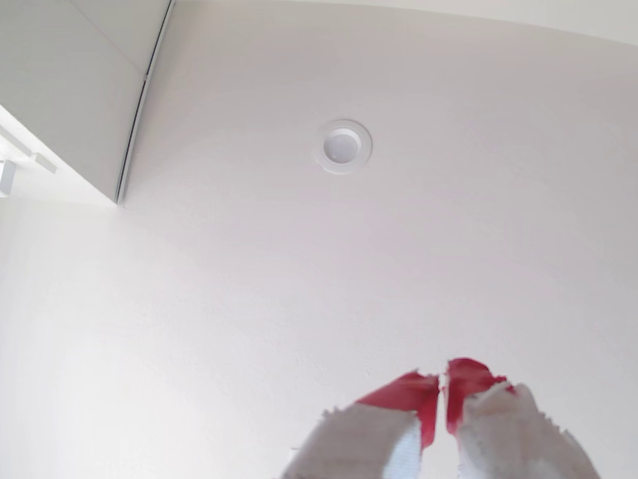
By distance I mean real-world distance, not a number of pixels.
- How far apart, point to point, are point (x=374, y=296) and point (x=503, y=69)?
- 48.4 cm
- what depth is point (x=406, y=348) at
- 104.9 cm
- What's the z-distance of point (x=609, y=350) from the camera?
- 99.6 cm
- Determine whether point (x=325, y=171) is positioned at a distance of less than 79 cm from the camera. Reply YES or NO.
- NO
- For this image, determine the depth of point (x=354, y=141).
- 112.9 cm
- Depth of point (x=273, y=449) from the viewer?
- 105.0 cm
